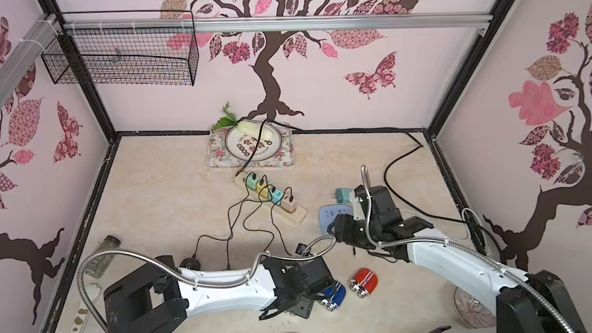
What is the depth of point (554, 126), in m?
0.776
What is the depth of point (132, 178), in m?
1.108
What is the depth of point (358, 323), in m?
0.828
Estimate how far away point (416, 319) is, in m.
0.830
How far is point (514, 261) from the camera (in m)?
0.903
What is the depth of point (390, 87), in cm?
115.9
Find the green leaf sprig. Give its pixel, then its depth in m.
(229, 120), 1.208 m
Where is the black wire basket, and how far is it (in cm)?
(169, 57), 80.9 cm
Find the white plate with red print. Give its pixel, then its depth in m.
(270, 144), 1.184 m
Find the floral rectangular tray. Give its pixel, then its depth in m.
(218, 155), 1.159 m
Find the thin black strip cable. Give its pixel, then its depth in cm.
(268, 121), 123.7 cm
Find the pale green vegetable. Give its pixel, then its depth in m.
(248, 127), 1.183 m
